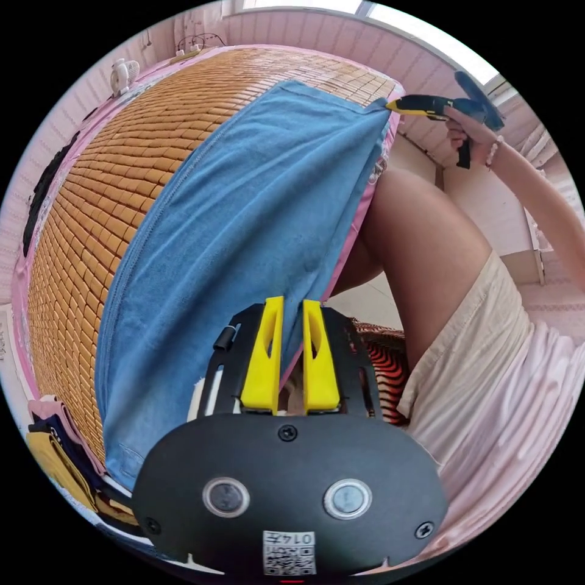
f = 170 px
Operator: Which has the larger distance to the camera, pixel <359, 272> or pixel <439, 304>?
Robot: pixel <359, 272>
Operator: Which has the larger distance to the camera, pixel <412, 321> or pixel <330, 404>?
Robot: pixel <412, 321>
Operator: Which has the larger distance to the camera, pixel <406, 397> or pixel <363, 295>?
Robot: pixel <363, 295>
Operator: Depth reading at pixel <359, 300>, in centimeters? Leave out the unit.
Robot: 88.8
